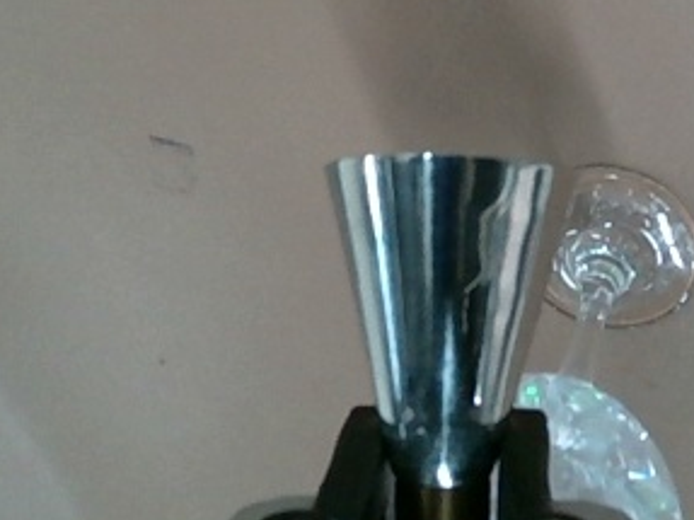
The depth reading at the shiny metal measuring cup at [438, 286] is 0.135 meters.
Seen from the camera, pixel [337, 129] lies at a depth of 0.363 meters.
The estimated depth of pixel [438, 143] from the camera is 0.349 meters.
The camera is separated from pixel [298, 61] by 0.354 meters.
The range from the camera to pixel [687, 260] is 0.332 meters.
